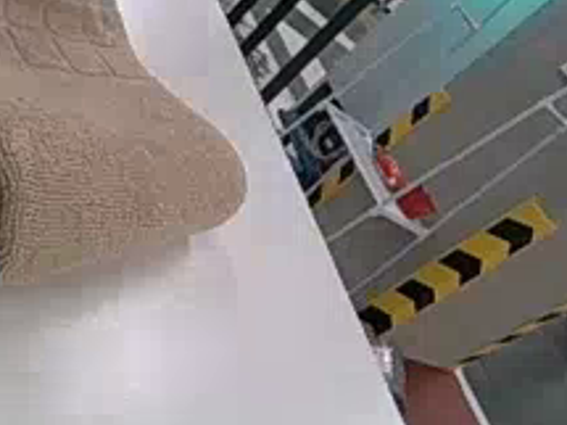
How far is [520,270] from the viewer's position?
87.14 inches

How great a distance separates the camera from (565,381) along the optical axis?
14.666 ft

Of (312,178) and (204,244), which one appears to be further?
(312,178)

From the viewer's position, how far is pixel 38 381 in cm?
20.7

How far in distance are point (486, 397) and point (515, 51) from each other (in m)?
1.740

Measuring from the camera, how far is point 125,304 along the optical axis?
0.882ft

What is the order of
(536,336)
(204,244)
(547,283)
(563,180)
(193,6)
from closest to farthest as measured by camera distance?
1. (204,244)
2. (193,6)
3. (563,180)
4. (547,283)
5. (536,336)

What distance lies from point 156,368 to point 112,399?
3.4 cm

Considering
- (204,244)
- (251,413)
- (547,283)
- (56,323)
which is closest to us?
(56,323)

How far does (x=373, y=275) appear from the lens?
2289mm

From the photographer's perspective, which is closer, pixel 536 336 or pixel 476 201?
pixel 476 201

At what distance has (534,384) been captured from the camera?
3.828 meters

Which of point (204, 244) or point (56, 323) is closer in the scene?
point (56, 323)

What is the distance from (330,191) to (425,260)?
57.5 cm

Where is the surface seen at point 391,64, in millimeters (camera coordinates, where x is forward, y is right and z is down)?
(2566, 444, -631)

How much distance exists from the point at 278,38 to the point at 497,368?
2823 mm

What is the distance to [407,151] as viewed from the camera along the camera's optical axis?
7.856ft

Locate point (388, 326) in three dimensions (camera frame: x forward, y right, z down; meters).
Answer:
(2.259, 0.385, 0.431)

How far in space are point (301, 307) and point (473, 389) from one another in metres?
2.880

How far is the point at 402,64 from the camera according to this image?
2.527m

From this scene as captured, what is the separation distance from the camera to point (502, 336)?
2636 mm

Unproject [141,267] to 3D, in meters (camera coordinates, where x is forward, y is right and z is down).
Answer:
(0.294, -0.076, 0.029)

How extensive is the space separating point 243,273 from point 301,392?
3.13 inches
